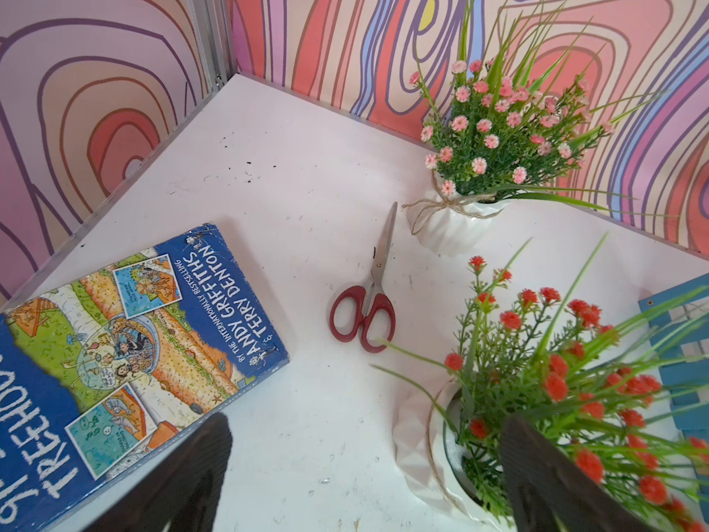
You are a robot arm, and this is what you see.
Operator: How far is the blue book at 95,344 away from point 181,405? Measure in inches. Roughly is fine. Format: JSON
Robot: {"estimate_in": 3}
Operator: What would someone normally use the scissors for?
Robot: Cutting paper or similar materials
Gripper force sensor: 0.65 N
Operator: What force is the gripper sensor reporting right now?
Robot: 0.65 N
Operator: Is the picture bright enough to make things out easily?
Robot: Yes, the scene is brightly and fairly evenly lit.
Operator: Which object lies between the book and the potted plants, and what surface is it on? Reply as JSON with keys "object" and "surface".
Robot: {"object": "scissors", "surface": "white tabletop"}
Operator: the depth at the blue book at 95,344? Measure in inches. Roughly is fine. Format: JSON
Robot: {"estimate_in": 9}
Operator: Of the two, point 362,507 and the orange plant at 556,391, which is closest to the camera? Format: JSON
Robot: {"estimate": "orange plant at 556,391"}
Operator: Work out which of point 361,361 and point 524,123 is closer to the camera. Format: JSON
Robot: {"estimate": "point 524,123"}
